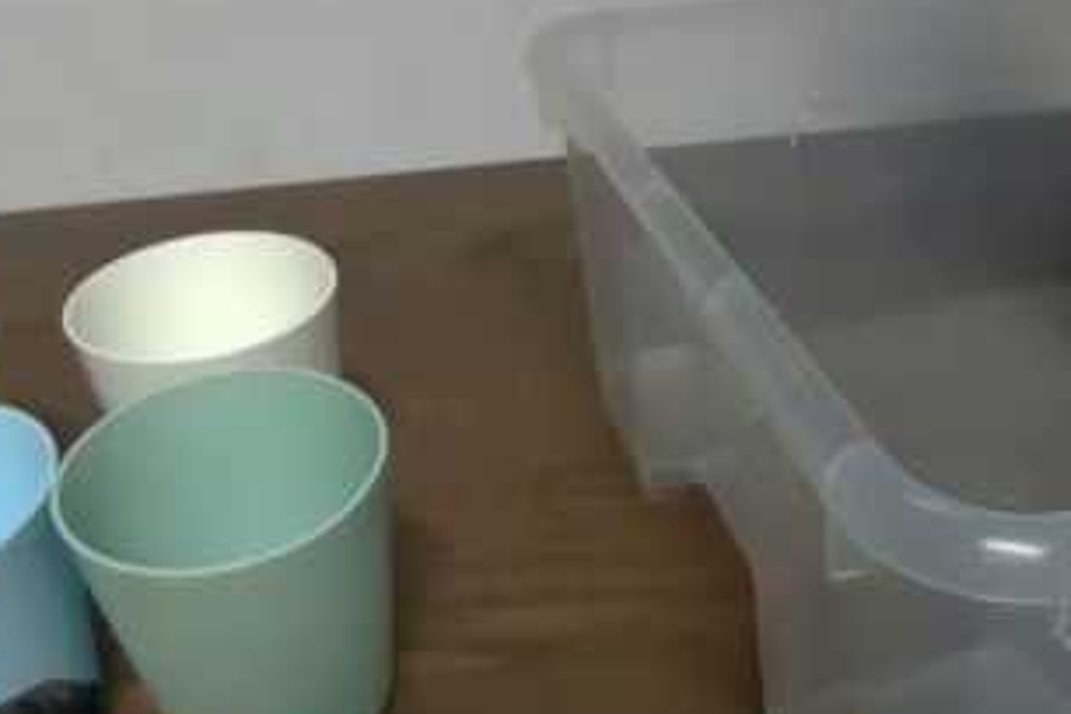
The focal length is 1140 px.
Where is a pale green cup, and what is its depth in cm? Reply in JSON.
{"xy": [222, 502], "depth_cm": 31.0}
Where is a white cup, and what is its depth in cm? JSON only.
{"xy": [215, 306], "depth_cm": 36.5}
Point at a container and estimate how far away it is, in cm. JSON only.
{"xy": [1037, 540], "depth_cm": 16.3}
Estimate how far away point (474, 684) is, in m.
0.315
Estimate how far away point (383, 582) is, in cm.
28.7
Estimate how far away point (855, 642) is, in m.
0.210
